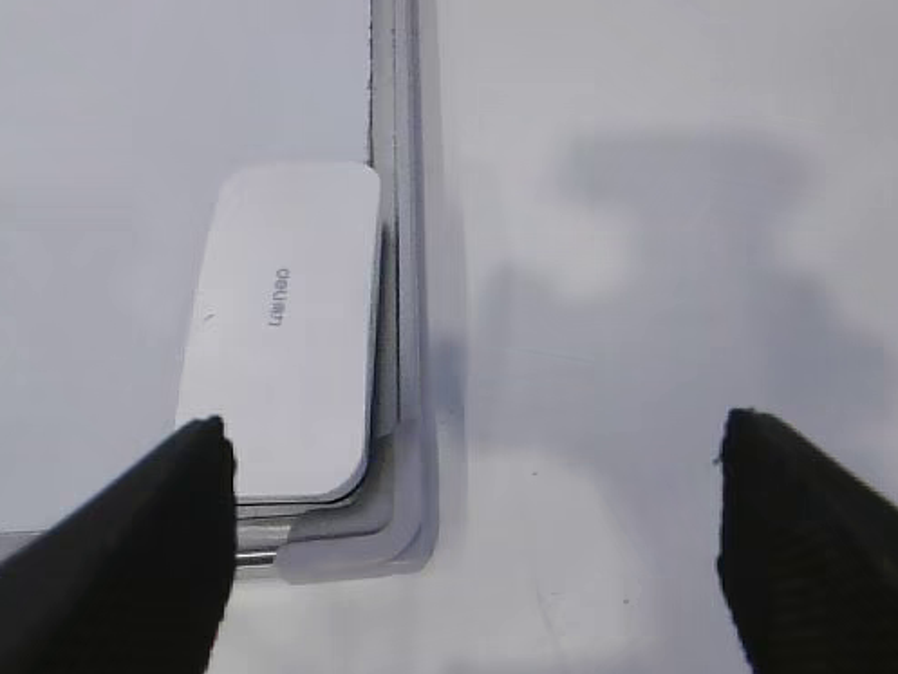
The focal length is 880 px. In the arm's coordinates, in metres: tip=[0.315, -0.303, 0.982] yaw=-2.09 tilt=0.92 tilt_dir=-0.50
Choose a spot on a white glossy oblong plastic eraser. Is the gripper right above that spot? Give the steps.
White glossy oblong plastic eraser: pixel (280, 346)
Spot straight below the gripper: (479, 643)
Offset right in the picture ~ -0.065 m
Offset up in the picture ~ 0.090 m
Picture right, in the arm's axes = (cos(yaw), sin(yaw)) = (cos(-2.09), sin(-2.09)) = (-0.496, -0.868)
Picture up, in the arm's axes = (-sin(yaw), cos(yaw)) = (0.868, -0.496)
Move = offset right * picture right + offset up * picture up = -0.065 * (-0.496, -0.868) + 0.090 * (0.868, -0.496) = (0.110, 0.012) m
Target = tip + move = (0.315, -0.303) + (0.110, 0.012) = (0.425, -0.291) m
Length of the move = sqrt(0.110**2 + 0.012**2) = 0.111 m
Lined up (within 0.02 m)? 0.111 >= 0.02, so no
